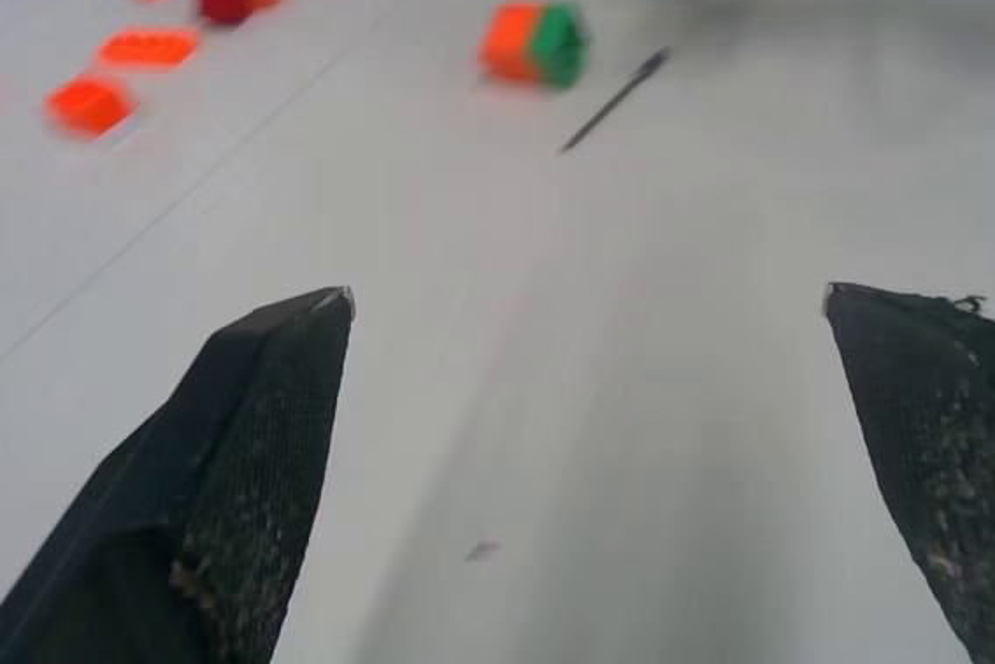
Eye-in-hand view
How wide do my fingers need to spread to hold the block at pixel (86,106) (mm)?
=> roughly 41 millimeters
